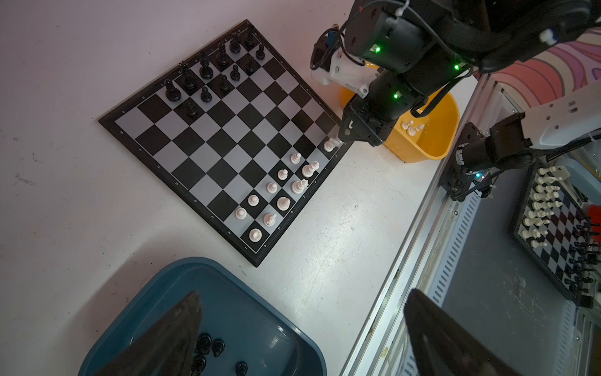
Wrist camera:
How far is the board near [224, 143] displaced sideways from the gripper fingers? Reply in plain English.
11.5 centimeters to the left, more or less.
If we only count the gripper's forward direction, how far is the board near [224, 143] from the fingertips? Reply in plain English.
Roughly 25.7 centimeters ahead of the tips.
